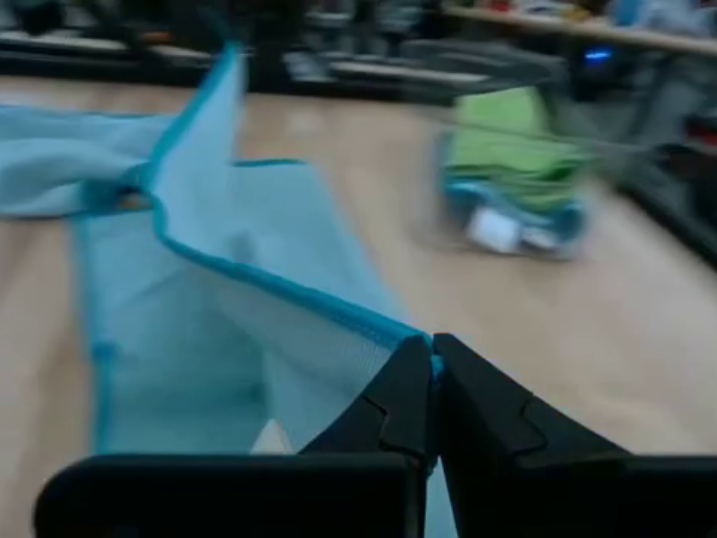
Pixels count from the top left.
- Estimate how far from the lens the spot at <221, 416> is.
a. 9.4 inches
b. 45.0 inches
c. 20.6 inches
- a.
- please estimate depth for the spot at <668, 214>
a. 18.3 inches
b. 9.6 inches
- a.
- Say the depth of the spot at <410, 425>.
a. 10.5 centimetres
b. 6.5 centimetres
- b.
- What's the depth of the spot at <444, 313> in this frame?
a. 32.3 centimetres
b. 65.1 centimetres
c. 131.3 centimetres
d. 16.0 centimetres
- a.
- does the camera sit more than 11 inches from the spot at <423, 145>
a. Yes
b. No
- a.
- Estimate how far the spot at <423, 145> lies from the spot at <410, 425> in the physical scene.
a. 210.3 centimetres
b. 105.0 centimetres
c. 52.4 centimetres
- c.
